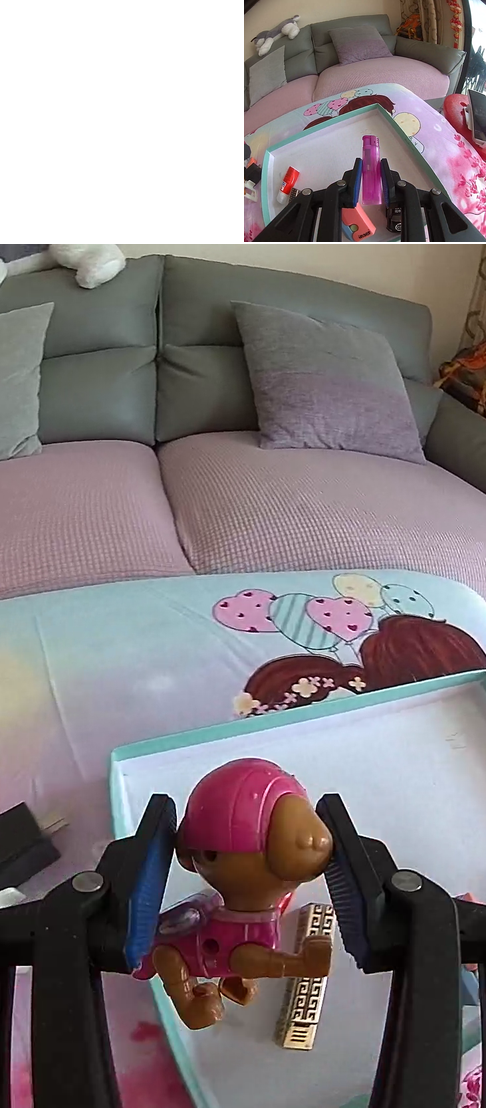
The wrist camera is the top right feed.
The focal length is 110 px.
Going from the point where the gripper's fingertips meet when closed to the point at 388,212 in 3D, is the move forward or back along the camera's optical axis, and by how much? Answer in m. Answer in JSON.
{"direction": "back", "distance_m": 0.019}

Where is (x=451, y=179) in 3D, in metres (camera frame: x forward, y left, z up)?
(0.126, -0.139, -0.091)

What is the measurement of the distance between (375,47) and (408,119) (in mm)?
736

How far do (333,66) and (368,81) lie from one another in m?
0.487

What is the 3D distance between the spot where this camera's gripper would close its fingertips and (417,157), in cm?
8.1

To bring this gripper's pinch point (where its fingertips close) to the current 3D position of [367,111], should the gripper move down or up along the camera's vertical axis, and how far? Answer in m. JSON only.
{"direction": "up", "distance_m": 0.070}

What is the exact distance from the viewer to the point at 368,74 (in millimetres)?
497

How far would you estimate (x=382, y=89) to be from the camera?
0.358 metres

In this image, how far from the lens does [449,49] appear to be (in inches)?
20.50

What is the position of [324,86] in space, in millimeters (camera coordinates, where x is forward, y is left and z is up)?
(488, 185, 160)

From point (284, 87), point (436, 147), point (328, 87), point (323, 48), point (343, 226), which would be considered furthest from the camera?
point (323, 48)

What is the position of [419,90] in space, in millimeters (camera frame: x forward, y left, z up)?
(525, -272, 161)

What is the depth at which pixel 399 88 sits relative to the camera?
35.8 centimetres

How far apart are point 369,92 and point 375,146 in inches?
9.97

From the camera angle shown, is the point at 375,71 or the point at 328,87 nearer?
the point at 328,87

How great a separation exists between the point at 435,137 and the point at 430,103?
517 mm

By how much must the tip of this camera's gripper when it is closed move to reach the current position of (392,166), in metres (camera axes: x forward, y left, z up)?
(0.044, -0.037, -0.024)

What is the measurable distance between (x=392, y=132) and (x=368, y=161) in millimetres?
113

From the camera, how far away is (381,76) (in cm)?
48.7

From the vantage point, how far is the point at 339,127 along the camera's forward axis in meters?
0.242

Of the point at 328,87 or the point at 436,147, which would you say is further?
the point at 328,87

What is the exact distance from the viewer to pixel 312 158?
7.80 inches

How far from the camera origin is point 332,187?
6.8 cm

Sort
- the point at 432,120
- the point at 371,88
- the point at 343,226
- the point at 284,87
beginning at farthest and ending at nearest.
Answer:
the point at 284,87, the point at 371,88, the point at 432,120, the point at 343,226

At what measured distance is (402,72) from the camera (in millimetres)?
512

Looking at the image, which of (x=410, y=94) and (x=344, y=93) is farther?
(x=344, y=93)

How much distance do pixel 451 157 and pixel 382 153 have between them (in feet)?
0.427
